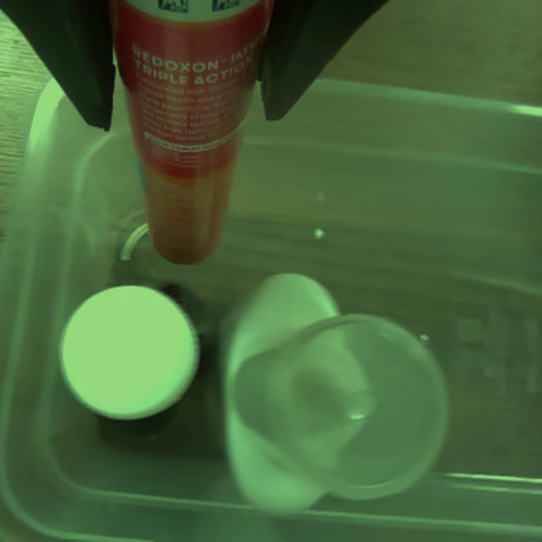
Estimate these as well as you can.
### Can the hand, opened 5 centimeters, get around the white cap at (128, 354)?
yes

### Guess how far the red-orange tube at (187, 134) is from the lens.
9.5 centimeters

